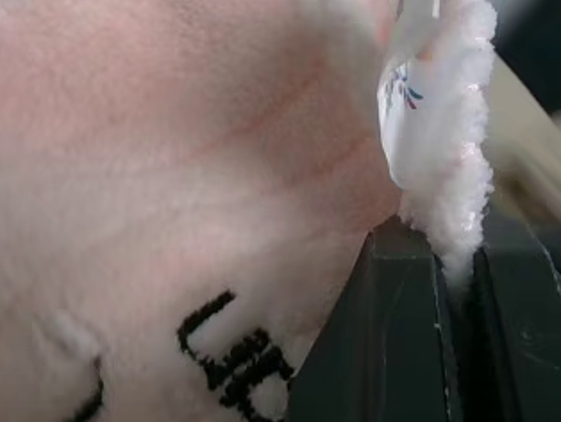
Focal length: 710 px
Measured from the camera, the farther of the small white tag at pixel <411, 86> and point <152, 36> is point <152, 36>.
The camera is separated from point <438, 8> by 9.7 centimeters.
Between the small white tag at pixel <411, 86> and point <438, 8>, the distance is 1.5 centimeters.
Of point <485, 42> and point <399, 340>, the shallower in depth is point <399, 340>.
Point <2, 40> sits 11.1 centimeters from the camera.
